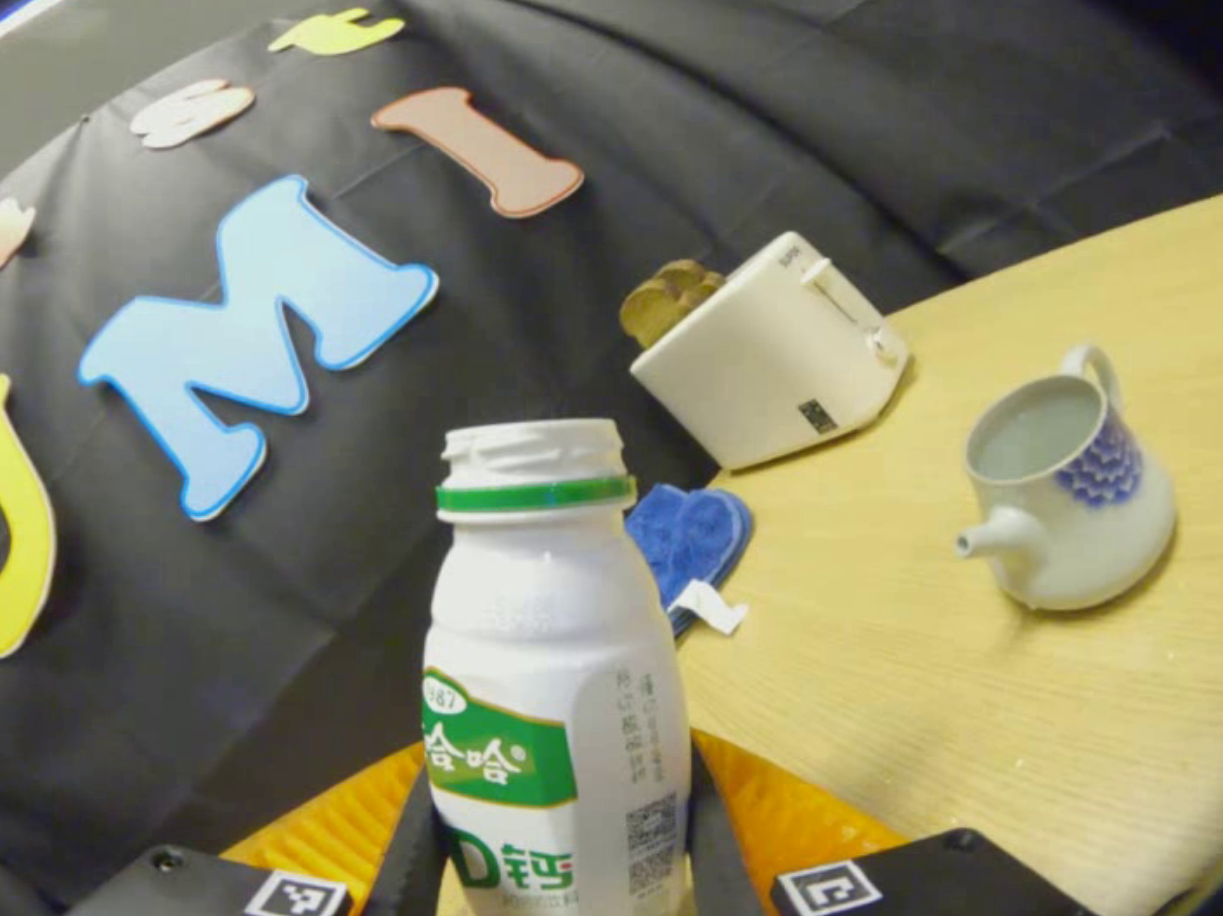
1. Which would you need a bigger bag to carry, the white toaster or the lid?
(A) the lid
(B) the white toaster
(B) the white toaster
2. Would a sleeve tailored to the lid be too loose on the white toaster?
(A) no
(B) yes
(A) no
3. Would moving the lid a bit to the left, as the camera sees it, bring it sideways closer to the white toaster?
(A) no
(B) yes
(A) no
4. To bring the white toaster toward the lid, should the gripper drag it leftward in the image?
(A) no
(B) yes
(B) yes
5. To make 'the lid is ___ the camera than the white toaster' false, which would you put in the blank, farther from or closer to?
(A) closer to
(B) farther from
(B) farther from
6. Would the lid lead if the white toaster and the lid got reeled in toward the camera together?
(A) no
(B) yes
(B) yes
